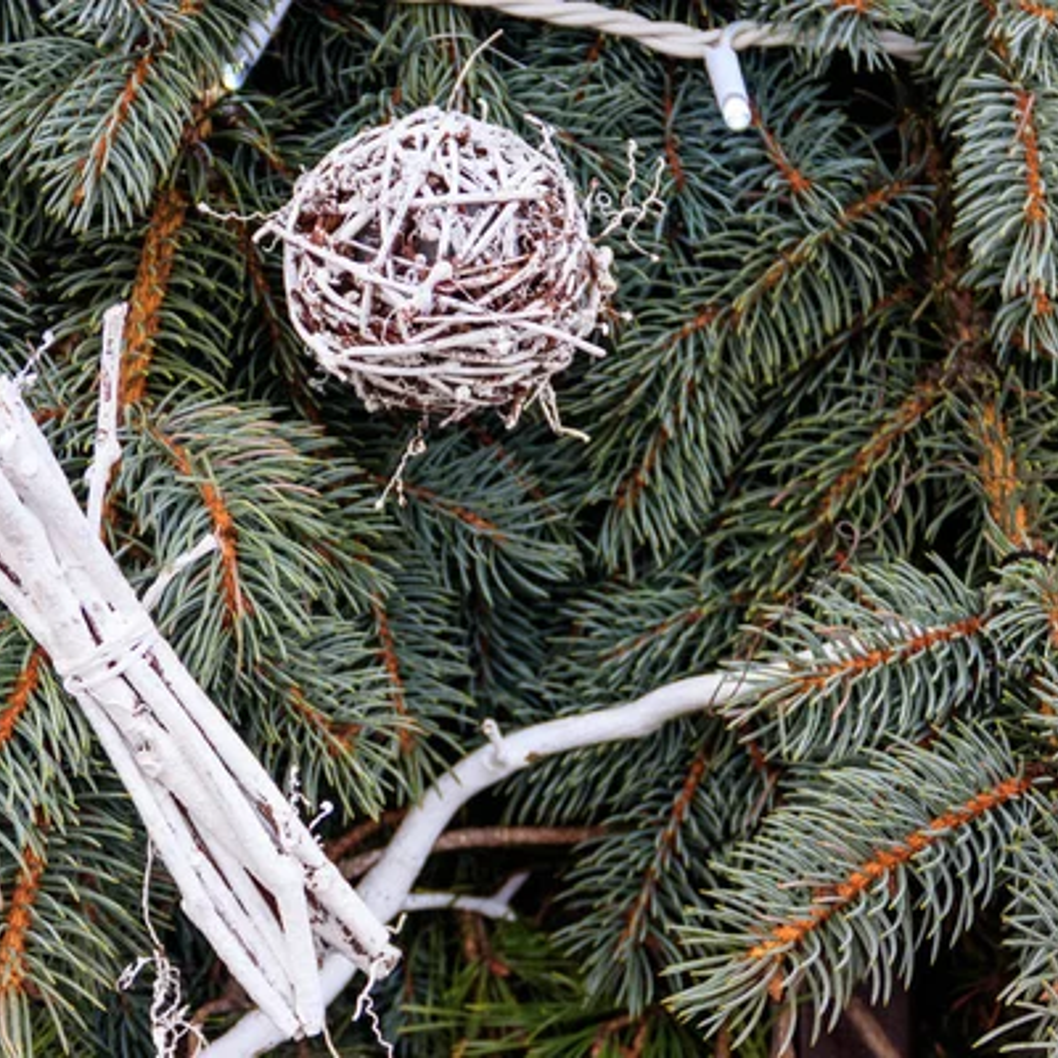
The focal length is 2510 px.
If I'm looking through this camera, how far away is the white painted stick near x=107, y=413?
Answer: Estimated at 24.7 inches.
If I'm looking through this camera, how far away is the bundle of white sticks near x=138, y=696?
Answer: Roughly 24.7 inches.
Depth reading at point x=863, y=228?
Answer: That's 28.1 inches.
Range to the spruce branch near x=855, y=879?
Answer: It's 25.2 inches away.
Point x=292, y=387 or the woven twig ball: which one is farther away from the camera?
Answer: Point x=292, y=387 is further.
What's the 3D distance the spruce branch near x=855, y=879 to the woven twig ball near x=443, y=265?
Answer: Close to 7.4 inches.
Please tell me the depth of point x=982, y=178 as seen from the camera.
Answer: 26.2 inches from the camera.
